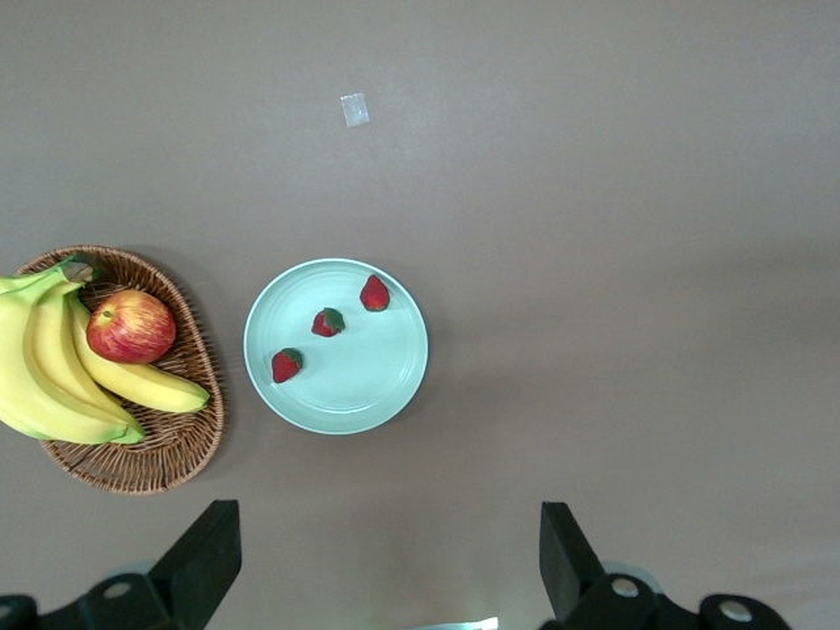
The width across the mint-green plate works out to 0.197 m.
The range from the camera to the wicker basket is 0.576 m.
The mint-green plate sits 0.577 m from the camera.
